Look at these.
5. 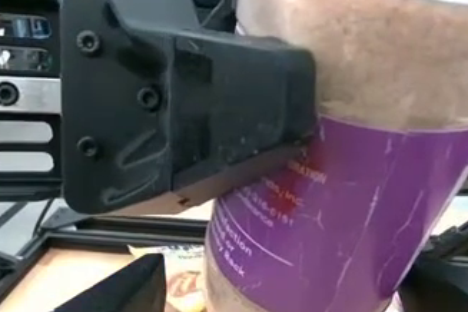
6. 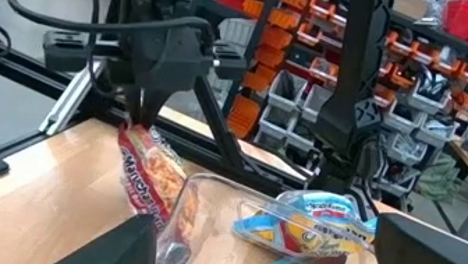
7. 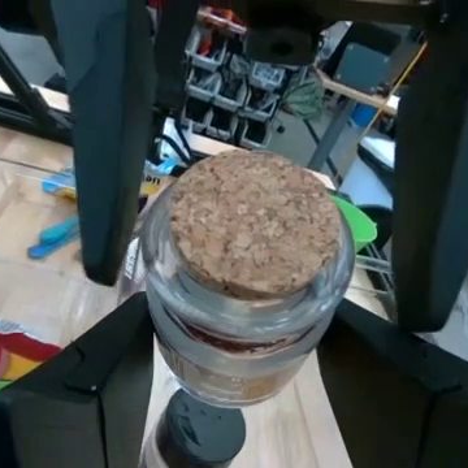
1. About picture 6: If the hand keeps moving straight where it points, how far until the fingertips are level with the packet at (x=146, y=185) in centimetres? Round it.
28 cm in the pointing direction.
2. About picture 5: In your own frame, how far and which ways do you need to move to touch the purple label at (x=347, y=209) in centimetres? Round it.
1 cm right, 3 cm up and 3 cm back, relative to the hand.
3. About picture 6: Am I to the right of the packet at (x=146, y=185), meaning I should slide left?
Yes.
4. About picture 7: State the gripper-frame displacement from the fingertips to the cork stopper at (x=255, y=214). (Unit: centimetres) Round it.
Roughly 0 cm right, 3 cm up and 2 cm back.
